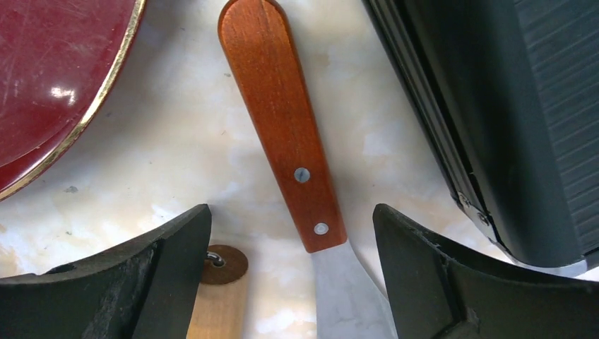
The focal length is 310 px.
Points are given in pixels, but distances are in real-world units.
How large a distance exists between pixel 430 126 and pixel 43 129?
0.514 feet

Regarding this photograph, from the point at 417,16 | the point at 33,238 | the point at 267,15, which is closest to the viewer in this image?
the point at 417,16

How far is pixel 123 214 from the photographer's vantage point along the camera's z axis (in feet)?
0.493

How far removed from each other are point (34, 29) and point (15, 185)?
58 millimetres

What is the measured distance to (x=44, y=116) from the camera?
124mm

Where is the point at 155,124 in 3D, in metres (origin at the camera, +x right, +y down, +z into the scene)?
(-0.063, -0.021, 0.134)

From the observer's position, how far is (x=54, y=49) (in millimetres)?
115

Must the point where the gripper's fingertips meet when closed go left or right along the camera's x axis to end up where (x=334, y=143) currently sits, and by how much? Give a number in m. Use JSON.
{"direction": "right", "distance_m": 0.020}

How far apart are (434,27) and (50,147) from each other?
0.140 m

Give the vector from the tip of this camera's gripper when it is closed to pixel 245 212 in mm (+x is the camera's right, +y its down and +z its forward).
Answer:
(-23, 0, 5)

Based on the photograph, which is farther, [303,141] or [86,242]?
[86,242]

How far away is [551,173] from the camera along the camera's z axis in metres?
0.080

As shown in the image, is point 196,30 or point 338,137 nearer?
point 196,30

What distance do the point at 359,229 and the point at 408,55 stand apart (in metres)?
0.095

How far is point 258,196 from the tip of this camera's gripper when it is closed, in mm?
18

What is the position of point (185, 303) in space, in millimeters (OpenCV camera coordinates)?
(-43, 50, 115)

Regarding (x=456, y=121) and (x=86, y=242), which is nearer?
(x=456, y=121)

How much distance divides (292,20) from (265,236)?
0.103m

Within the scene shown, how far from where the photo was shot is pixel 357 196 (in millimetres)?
154

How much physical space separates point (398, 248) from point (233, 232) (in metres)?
0.084

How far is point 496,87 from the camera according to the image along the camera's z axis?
0.238 feet

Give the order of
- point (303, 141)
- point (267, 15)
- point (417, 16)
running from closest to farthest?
point (417, 16), point (267, 15), point (303, 141)

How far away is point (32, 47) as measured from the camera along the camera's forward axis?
0.377 feet

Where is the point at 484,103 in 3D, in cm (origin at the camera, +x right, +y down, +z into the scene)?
(4.7, -1.7, 7.6)

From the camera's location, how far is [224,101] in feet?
0.431

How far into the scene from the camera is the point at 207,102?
5.16 inches

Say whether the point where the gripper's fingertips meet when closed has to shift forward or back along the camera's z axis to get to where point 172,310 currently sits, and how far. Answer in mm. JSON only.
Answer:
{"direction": "back", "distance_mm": 46}
